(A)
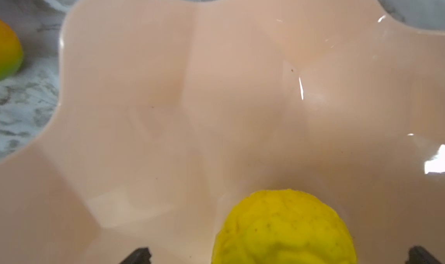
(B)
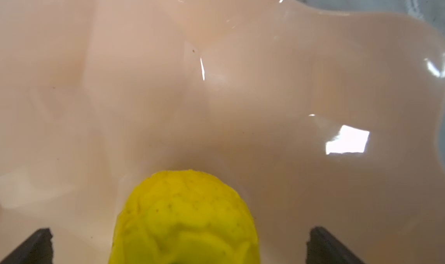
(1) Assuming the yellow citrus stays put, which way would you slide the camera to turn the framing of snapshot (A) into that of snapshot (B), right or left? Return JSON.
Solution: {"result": "right"}
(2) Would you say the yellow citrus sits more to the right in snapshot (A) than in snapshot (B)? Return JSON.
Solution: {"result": "yes"}
